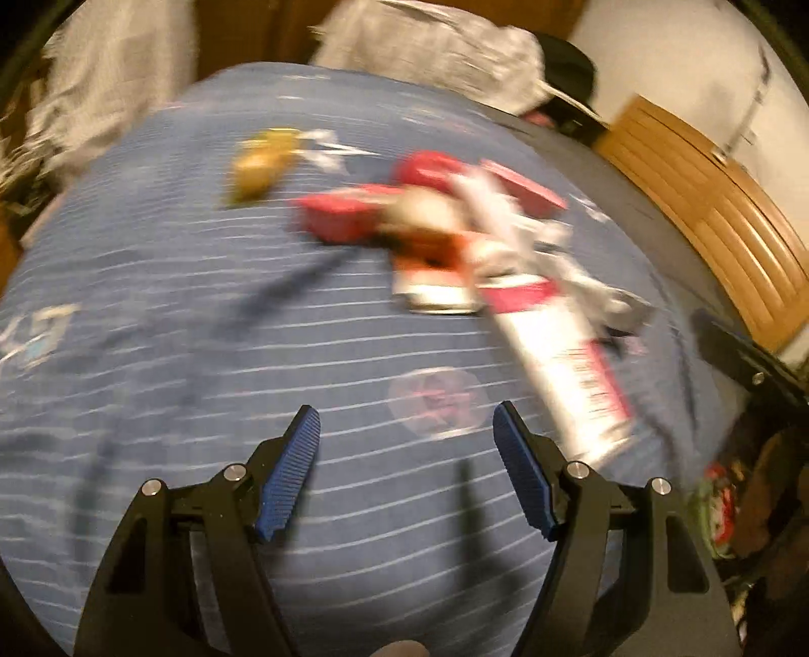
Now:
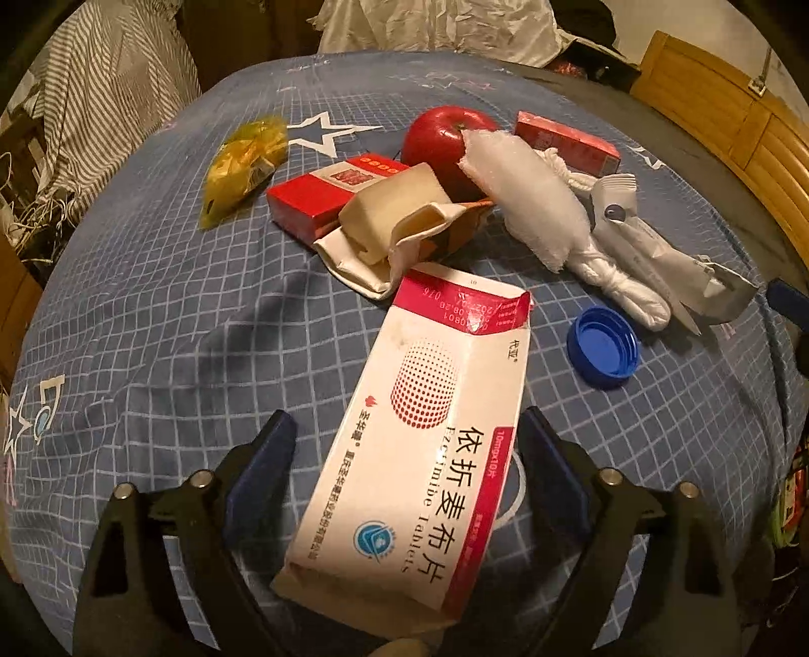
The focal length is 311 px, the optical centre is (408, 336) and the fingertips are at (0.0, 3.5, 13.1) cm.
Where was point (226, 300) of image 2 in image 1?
[250, 266]
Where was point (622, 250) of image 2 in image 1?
[551, 274]
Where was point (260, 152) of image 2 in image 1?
[275, 154]
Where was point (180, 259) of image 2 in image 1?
[201, 227]
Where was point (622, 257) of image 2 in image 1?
[552, 279]
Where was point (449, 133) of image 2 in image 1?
[429, 172]
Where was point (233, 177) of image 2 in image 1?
[258, 172]
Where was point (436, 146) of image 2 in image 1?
[417, 181]
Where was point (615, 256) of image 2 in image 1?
[544, 278]
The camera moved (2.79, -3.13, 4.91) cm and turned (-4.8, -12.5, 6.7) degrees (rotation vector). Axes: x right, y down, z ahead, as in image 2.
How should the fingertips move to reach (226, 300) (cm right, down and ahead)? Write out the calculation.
Same point in image 1: (250, 266)
Lens distortion: large, but it has little effect on this depth
With the camera's turn undone = (250, 266) rotated by (4.8, 12.5, -6.7) degrees = (318, 259)
Shift in x = 318 − 226 = 92 px
Pixels from centre = 318 − 408 = -90 px
Depth = (focal length × move right − pixels from centre × move ahead) / shift = (311 × 2.79 − (-90) × 4.91) / 92 = (867.69 − (-441.9)) / 92 = 1309.59 / 92 = 14.2 cm
Right of the camera ≈ -9.5 cm
Down from the camera ≈ -1.8 cm
From the fingertips = (right, down, depth) − fingertips = (-9.5, -1.8, 14.2) − (0.0, 3.5, 13.1) = (-9.5, -5.3, 1.1) cm
Would closing now pinch that exact spot? no
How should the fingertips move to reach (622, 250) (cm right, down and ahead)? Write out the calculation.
Same point in image 1: (551, 274)
Lens distortion: too large to triangulate
Depth ≈ 14.0 cm
Right of the camera ≈ 12.1 cm
Down from the camera ≈ -4.8 cm
From the fingertips = (right, down, depth) − fingertips = (12.1, -4.8, 14.0) − (0.0, 3.5, 13.1) = (12.1, -8.3, 0.9) cm
Would closing now pinch that exact spot? no
